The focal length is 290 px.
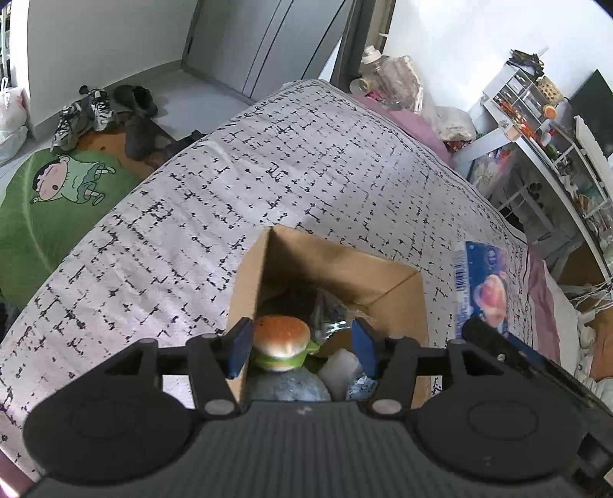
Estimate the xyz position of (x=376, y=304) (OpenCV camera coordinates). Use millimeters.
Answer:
(83, 55, 310)

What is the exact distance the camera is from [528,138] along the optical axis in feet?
2.301

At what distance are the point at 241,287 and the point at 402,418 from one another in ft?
0.628

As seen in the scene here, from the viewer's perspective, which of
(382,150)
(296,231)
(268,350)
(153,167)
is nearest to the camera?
(268,350)

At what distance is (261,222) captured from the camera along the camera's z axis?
342 mm

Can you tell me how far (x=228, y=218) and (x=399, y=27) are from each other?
1083 millimetres

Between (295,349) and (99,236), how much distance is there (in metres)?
0.220

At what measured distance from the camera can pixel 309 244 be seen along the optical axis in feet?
0.789

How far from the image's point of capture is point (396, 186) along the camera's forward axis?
506mm

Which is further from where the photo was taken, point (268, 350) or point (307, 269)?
point (307, 269)

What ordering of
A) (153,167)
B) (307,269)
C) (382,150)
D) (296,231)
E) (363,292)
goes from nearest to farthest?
(296,231) → (307,269) → (363,292) → (382,150) → (153,167)

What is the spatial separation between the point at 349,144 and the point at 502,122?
1.635ft

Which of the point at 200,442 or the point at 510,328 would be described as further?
the point at 510,328

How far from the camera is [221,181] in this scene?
1.119 ft

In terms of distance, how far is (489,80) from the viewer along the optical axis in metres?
0.776

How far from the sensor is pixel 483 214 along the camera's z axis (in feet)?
1.992

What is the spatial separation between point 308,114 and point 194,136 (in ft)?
2.335

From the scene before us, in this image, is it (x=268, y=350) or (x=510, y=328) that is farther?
(x=510, y=328)

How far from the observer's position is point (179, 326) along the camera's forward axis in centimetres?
24.0

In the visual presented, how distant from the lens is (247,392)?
0.176 metres

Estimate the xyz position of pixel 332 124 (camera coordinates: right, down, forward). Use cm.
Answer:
(5.8, -25.6, 51.9)

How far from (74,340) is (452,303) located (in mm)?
471

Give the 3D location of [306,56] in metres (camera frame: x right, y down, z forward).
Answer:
(0.014, -0.872, 1.037)
